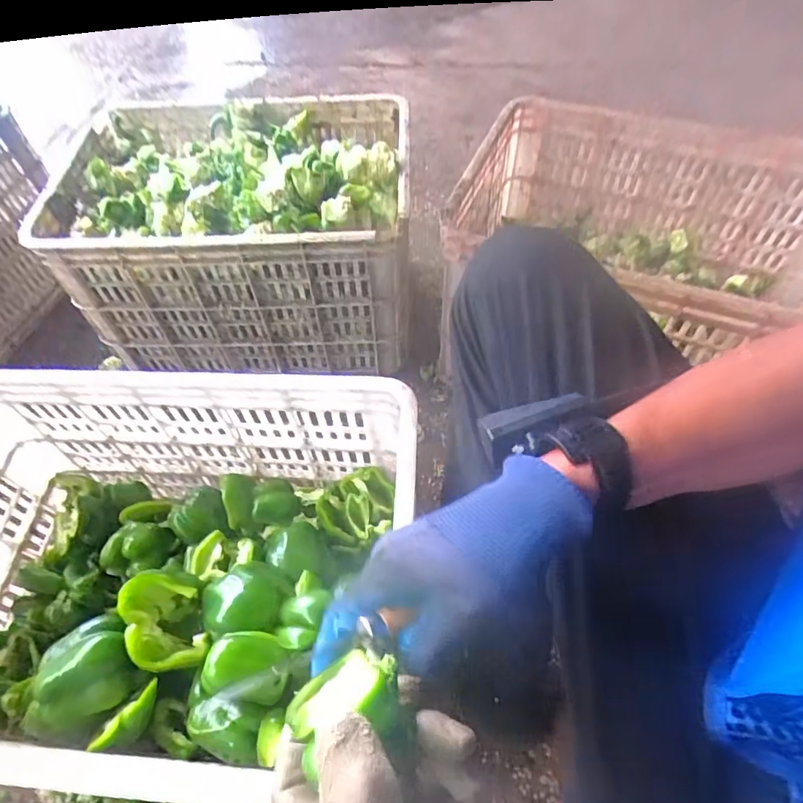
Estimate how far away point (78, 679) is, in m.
0.489
